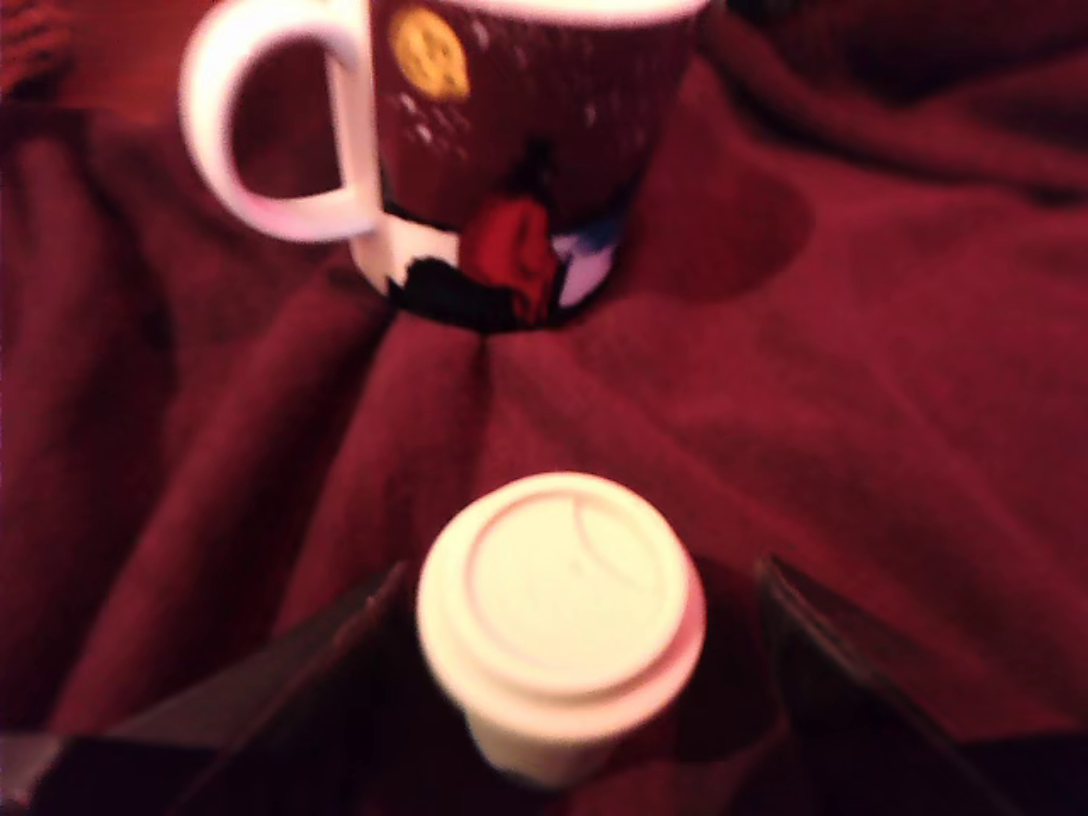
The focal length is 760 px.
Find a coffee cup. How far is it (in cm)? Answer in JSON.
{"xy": [561, 604], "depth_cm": 9.2}
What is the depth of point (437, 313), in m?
0.182
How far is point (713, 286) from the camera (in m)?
0.208
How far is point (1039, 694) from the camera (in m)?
0.131
